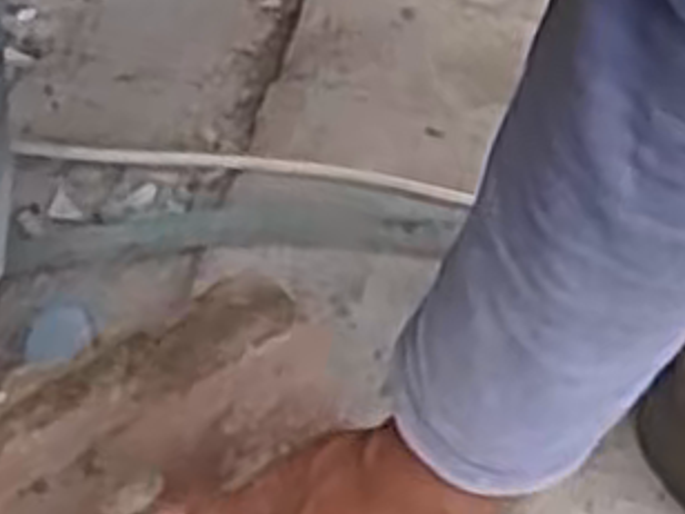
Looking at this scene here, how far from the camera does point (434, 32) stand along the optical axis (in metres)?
1.13

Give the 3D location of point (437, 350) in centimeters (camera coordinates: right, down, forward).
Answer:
(3.1, 3.1, 52.9)

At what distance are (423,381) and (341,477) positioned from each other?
80mm

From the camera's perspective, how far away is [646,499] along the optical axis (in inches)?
33.60

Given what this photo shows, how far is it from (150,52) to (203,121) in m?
0.09

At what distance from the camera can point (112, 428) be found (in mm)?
723

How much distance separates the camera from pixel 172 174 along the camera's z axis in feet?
3.38

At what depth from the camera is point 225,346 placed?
75.3 centimetres

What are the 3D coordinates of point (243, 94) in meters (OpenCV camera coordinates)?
(-0.068, -0.112, 1.100)

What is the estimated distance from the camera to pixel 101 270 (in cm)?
95.0

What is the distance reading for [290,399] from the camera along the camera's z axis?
77.1cm

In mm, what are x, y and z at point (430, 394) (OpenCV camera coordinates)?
(29, 46, 536)

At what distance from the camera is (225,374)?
0.74 meters

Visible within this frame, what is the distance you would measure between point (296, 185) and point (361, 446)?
427 millimetres

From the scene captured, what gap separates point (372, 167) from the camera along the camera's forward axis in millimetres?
1046

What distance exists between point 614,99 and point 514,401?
12.7 centimetres
